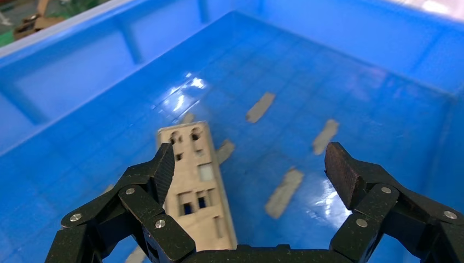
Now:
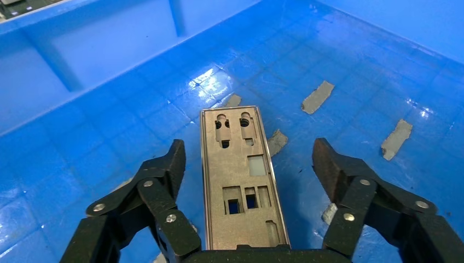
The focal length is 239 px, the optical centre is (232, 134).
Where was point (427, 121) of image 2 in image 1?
[350, 118]
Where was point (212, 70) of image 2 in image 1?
[168, 92]
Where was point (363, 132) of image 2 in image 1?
[298, 133]
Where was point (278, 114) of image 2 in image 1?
[227, 125]
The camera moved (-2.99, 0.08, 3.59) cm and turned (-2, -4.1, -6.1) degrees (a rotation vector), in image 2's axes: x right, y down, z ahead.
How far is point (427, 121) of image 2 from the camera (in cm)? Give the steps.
Same point in image 1: (350, 118)
Lens distortion: small
With the camera's turn undone = (350, 118) rotated by (2, 4.1, 6.1) degrees = (374, 123)
Disparity in x = 374 − 427 = -53 px
Pixels from centre = 374 − 232 = 142 px
Depth = (focal length × move right − pixels from centre × move ahead) / disparity = (239 × (-2.99) − 142 × 3.59) / (-53) = (-714.61 − 509.78) / (-53) = -1224.39 / (-53) = 23.1 cm
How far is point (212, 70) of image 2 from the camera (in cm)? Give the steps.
Same point in image 1: (168, 92)
Lens distortion: small
With the camera's turn undone = (168, 92) rotated by (2, 4.1, 6.1) degrees = (191, 78)
Disparity in x = 191 − 212 = -21 px
Pixels from centre = 191 − 232 = -41 px
Depth = (focal length × move right − pixels from centre × move ahead) / disparity = (239 × (-2.99) − (-41) × 3.59) / (-21) = (-714.61 − (-147.19)) / (-21) = -567.42 / (-21) = 27.0 cm
